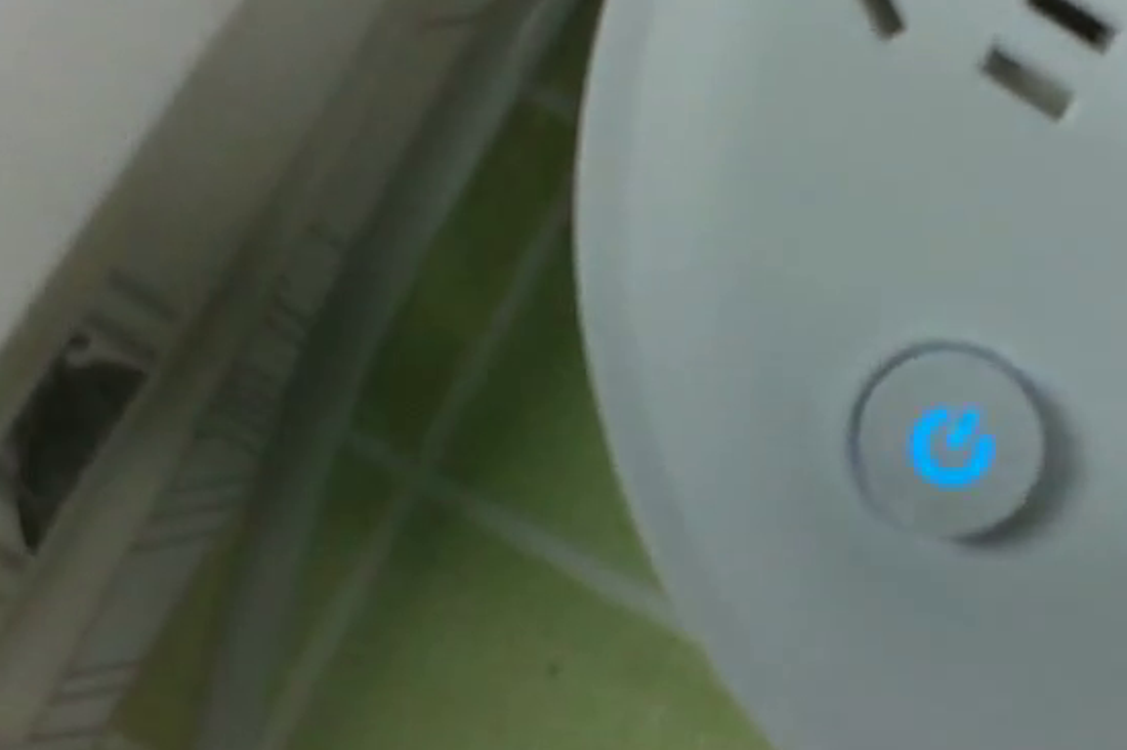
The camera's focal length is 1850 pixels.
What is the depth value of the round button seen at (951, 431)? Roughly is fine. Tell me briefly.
15 centimeters.

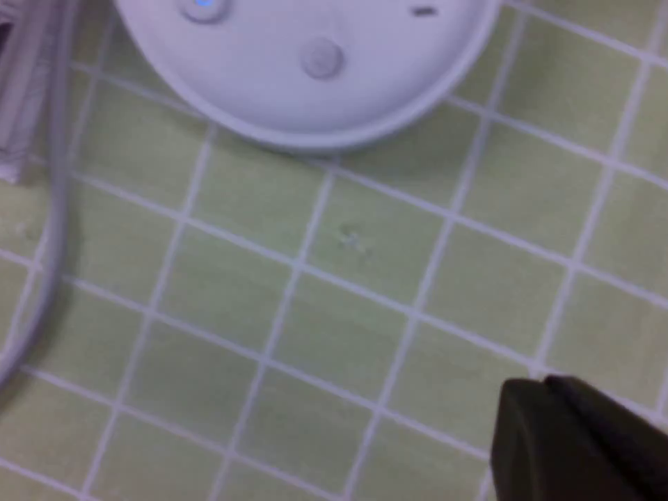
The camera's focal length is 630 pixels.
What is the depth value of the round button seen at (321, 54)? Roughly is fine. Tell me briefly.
21 centimeters.

